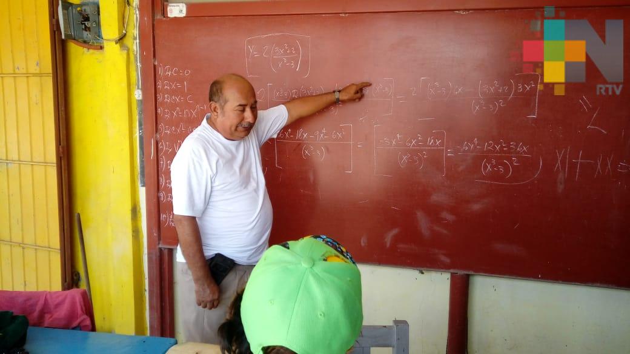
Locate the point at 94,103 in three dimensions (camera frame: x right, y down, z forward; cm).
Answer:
(-143, -47, 314)

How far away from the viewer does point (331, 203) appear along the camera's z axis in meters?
2.73

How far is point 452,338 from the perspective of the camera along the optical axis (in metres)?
2.67

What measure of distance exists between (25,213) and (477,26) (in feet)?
10.5

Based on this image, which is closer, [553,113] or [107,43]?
[553,113]

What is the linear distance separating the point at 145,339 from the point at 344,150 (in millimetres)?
1422

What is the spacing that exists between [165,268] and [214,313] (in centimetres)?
92

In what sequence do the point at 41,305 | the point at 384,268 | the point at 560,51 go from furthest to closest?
1. the point at 384,268
2. the point at 560,51
3. the point at 41,305

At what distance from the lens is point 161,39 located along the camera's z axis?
9.48ft

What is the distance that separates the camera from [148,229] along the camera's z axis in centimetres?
306

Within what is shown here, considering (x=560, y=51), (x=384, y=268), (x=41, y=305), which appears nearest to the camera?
(x=41, y=305)

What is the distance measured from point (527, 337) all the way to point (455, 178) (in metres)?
0.96

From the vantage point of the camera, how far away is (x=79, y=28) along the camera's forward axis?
10.1ft

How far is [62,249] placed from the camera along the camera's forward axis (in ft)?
10.6

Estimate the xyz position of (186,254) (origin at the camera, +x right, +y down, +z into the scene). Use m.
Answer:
(-0.58, 0.35, 2.18)

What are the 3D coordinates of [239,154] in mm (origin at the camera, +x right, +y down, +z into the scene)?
(-359, -108, 2303)

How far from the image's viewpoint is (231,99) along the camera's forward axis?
2.20 metres

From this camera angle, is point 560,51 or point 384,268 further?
point 384,268

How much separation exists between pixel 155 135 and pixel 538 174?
7.13 feet

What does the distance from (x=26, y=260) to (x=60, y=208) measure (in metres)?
0.64

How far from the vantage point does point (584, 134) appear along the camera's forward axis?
7.58ft

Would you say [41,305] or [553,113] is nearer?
[41,305]

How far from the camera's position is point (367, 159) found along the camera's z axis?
8.63 ft
